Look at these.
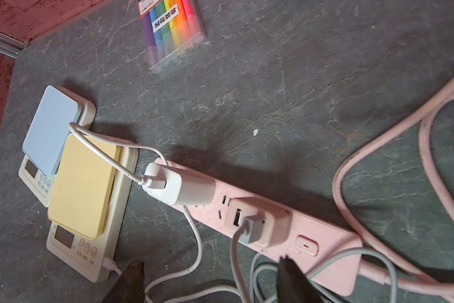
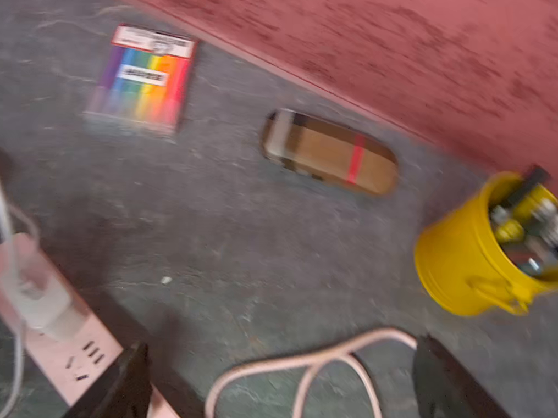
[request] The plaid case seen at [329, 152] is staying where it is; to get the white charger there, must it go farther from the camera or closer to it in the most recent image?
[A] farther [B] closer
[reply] A
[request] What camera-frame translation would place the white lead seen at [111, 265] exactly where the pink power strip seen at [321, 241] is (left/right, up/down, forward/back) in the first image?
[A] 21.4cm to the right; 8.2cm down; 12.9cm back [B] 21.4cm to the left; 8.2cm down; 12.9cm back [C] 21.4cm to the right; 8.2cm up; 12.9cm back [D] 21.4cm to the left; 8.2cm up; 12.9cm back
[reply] C
